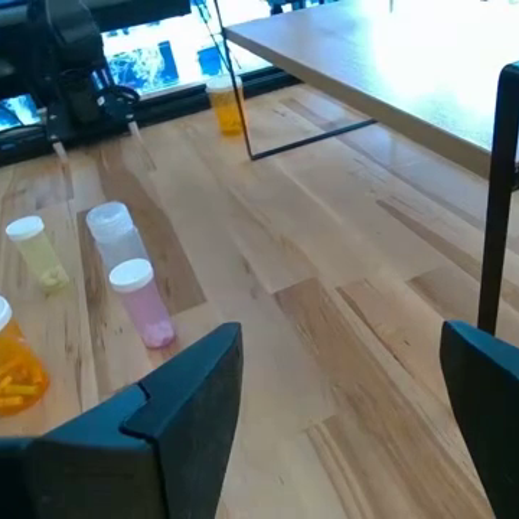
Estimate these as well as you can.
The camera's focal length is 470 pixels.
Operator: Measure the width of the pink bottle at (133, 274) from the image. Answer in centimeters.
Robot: Probably around 2.2 centimeters.
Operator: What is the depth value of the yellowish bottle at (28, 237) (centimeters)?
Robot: Estimated at 36.1 centimeters.
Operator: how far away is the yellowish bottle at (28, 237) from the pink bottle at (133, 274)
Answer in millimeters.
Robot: It's about 130 millimeters.
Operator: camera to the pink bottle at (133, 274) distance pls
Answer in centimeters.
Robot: Depth: 29.3 centimeters.
